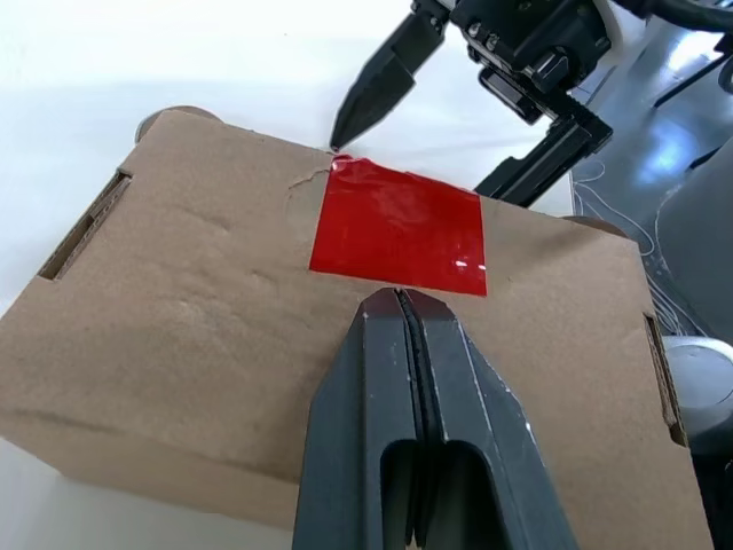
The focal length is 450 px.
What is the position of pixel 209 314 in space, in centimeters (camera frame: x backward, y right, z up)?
(-9.9, -3.4, -0.8)

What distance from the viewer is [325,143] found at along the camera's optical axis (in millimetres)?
203

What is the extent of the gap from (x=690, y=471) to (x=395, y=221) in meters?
0.092

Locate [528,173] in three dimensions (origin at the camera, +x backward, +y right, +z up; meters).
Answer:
(-0.164, 0.060, 0.037)

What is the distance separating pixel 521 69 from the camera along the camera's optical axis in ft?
0.536

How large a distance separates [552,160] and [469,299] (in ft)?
0.257

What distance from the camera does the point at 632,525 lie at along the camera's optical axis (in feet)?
0.303

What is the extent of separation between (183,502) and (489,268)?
0.093 metres

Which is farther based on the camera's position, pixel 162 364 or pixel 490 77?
pixel 490 77

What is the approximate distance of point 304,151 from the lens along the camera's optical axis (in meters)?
0.130

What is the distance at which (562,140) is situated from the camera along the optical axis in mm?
163

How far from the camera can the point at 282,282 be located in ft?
0.351

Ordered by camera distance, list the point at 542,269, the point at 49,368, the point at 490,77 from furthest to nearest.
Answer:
the point at 490,77 → the point at 542,269 → the point at 49,368

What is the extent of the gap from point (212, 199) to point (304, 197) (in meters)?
0.024

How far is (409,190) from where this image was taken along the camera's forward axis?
13.2 cm

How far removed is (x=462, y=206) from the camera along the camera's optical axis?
0.136 meters

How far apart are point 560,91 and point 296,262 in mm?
124

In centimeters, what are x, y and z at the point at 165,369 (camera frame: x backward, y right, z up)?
(-9.1, -4.0, -1.9)

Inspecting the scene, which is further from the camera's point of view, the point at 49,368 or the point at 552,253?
the point at 552,253

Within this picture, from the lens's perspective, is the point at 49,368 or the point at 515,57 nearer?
the point at 49,368

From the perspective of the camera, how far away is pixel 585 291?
0.125 meters

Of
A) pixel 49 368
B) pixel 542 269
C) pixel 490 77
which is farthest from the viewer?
pixel 490 77

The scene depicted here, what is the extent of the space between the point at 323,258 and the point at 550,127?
110mm
